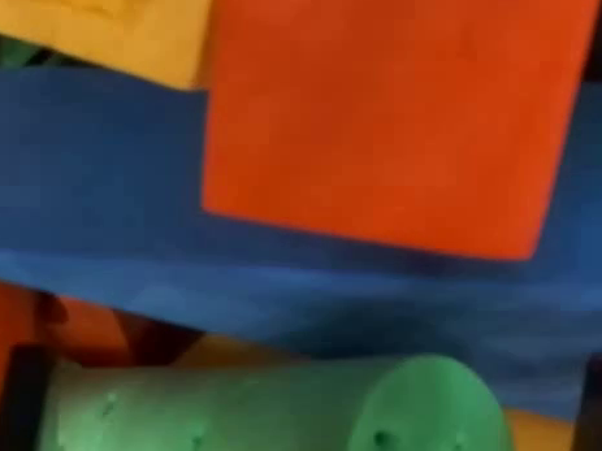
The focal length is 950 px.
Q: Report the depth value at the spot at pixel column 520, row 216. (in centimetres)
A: Roughly 10.7 centimetres.
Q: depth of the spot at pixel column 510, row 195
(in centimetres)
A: Estimated at 10.7 centimetres.
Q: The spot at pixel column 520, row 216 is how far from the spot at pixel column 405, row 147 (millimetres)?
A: About 14 millimetres, straight-line.
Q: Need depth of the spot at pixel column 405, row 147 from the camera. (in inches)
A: Close to 4.2 inches.
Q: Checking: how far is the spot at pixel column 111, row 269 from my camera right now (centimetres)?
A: Roughly 14.4 centimetres.
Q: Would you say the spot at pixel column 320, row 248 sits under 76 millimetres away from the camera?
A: nope
